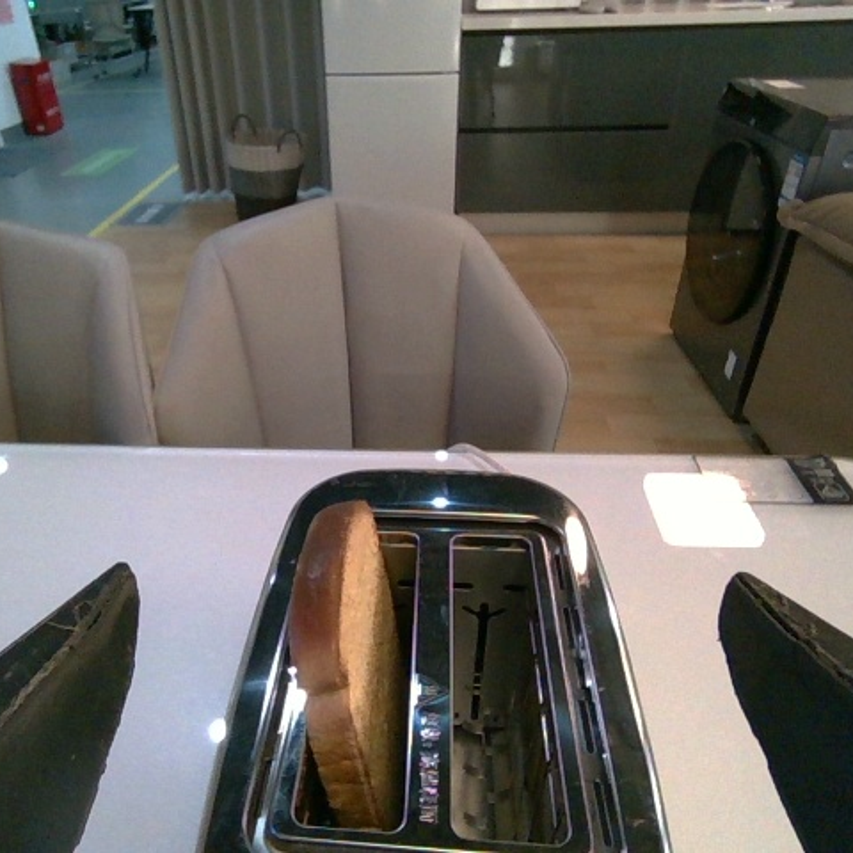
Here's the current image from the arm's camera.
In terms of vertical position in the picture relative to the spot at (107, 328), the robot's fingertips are further down.
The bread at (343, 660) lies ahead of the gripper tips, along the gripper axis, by 10 cm.
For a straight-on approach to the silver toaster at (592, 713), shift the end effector 7 cm to the right and 15 cm down.
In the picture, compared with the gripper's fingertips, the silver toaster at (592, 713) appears lower.
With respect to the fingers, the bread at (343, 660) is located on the left.
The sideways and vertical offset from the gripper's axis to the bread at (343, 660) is 2 cm to the left and 12 cm down.
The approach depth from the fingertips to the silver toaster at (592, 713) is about 10 cm.
